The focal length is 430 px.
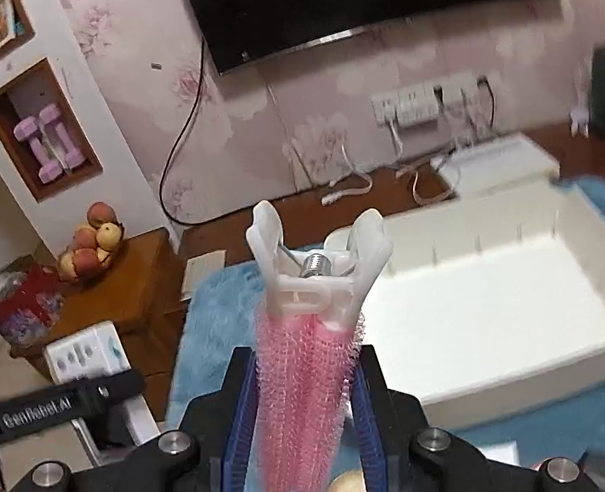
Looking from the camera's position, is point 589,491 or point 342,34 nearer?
point 589,491

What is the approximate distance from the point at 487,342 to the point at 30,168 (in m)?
1.281

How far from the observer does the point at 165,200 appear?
132.5 cm

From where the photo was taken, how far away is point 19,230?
2209 millimetres

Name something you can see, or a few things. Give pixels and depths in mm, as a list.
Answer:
- pink bristled hair clip (302, 383): 106 mm

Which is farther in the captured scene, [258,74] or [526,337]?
[258,74]

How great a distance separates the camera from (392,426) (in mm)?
81

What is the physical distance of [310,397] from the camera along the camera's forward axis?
10.8cm

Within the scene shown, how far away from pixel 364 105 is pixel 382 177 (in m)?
0.220

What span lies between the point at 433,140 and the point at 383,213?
0.343 m

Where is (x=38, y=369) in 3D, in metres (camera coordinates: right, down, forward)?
(-0.762, 0.353, 1.034)

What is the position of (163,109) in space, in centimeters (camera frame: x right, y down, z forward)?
(-39.9, -39.2, 114.8)

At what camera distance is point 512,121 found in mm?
1242

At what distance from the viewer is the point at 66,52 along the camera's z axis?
0.921 metres

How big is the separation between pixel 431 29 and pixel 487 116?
1.120 feet

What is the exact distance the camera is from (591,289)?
15.90 inches

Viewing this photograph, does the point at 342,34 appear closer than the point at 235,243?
Yes

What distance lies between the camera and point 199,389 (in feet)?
1.564
